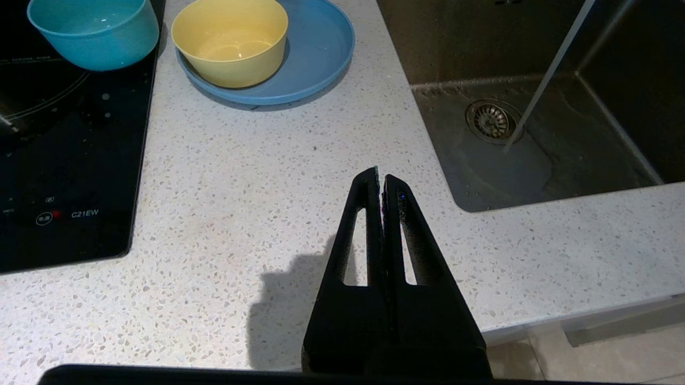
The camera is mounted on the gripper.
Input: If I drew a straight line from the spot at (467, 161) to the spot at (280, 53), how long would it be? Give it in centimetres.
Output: 40.5cm
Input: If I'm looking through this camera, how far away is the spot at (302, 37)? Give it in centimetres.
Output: 40.9cm
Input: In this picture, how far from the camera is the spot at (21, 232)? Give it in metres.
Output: 0.280m
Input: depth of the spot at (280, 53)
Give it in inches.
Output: 14.4in
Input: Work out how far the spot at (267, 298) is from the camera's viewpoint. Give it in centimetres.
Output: 26.6cm
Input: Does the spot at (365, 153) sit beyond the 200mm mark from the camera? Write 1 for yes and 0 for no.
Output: 1
